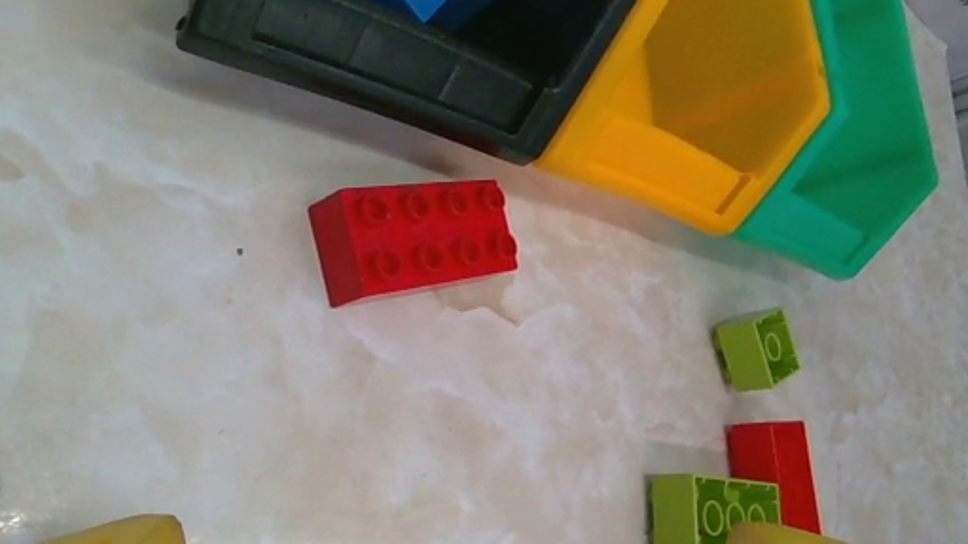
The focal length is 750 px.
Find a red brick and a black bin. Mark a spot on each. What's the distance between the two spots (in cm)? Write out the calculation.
Red brick: pixel (413, 241), depth ~ 22.4 cm
Black bin: pixel (387, 42), depth ~ 20.5 cm
Gap across the image ~ 5.4 cm
Depth gap = 22.4 - 20.5 = 1.9 cm
Total distance = sqrt(gap across the image**2 + depth gap**2) = sqrt(5.4**2 + 1.9**2) = 5.7 cm
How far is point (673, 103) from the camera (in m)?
0.346
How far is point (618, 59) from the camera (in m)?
0.235
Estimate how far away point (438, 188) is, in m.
0.235
